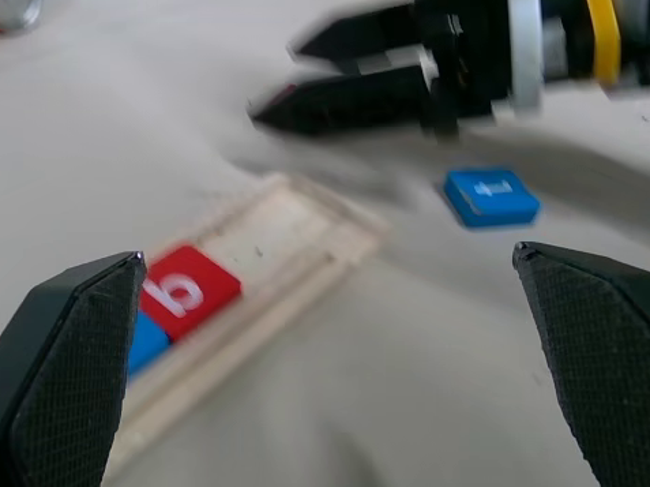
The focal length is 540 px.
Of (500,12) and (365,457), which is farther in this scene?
(500,12)

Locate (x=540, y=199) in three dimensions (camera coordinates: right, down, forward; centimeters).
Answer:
(9.4, -1.9, 24.3)

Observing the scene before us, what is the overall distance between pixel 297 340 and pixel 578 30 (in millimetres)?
157

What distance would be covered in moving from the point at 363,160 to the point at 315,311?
9.6cm

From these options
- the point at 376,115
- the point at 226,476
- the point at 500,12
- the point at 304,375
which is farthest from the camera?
the point at 376,115

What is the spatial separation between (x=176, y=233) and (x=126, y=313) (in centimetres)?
11.1

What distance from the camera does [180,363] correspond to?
0.16m

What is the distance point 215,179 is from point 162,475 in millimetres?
130

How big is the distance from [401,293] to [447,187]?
2.62 inches

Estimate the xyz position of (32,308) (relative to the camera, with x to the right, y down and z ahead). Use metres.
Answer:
(-0.040, 0.009, 0.070)

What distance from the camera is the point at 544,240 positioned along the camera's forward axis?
0.22 m

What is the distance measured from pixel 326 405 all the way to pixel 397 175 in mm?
124

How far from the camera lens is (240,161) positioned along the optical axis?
24.2cm

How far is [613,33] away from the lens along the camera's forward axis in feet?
0.66

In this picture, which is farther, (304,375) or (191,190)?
(191,190)

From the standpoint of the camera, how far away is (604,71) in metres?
0.21

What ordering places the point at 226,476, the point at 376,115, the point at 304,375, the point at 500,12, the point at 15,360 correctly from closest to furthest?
the point at 15,360, the point at 226,476, the point at 304,375, the point at 500,12, the point at 376,115

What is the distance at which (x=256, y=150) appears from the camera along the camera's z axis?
0.25 metres

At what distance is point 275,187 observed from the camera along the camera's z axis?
0.751 feet

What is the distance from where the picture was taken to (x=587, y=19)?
0.672 feet

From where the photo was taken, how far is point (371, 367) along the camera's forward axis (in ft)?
0.55

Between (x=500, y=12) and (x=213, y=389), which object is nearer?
(x=213, y=389)

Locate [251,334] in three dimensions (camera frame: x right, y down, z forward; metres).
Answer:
(-0.023, 0.029, 0.169)
